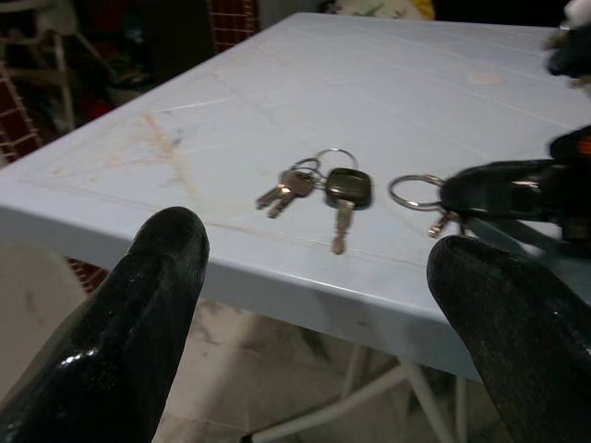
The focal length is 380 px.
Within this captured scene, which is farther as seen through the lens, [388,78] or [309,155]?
[388,78]

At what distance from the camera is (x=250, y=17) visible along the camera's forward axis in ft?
4.037

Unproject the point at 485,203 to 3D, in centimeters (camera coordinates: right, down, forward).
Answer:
(10.4, -0.8, 20.8)

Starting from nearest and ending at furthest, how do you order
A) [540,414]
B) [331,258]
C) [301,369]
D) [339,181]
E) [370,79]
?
[540,414] → [331,258] → [339,181] → [370,79] → [301,369]

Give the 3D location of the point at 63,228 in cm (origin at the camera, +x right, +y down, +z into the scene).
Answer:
(-16.0, 0.8, 25.6)

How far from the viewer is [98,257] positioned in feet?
0.843

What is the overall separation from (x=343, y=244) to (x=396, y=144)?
0.141 m

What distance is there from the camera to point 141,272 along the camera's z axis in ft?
0.226

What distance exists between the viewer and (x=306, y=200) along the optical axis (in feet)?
0.853

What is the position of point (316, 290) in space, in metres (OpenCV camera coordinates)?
(0.010, 0.039, 0.200)

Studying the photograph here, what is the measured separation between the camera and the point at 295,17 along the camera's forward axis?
0.851 metres

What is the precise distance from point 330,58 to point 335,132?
25.6 cm

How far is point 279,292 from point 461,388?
2.272 feet

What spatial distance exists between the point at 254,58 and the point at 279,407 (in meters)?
0.711

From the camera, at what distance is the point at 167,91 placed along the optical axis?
1.481 feet

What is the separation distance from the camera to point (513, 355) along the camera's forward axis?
70mm

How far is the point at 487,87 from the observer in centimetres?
44.0

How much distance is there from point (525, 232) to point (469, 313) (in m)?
0.167

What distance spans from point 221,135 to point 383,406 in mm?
735

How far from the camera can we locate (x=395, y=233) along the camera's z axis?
9.03 inches

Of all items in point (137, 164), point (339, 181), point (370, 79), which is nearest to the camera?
point (339, 181)

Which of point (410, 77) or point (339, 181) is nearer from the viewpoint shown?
point (339, 181)
